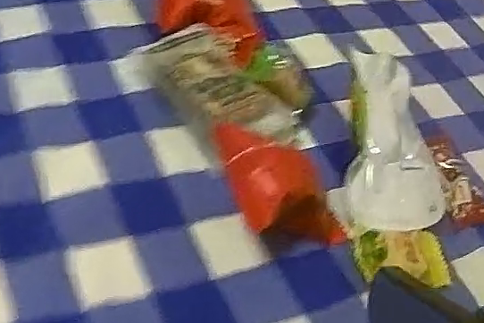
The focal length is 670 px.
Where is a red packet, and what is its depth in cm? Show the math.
Location: (275, 188)
Edges: (237, 204), (311, 167)
Span in the image = √((311 − 237)² + (204 − 167)²) = 83 px
Actual span ≈ 3.4 cm
Depth = focal length × actual span / span in the image = 670 × 3.4 / 83 = 27.4 cm
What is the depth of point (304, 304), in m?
0.260
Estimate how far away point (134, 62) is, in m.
0.355
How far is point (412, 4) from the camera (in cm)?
45.3
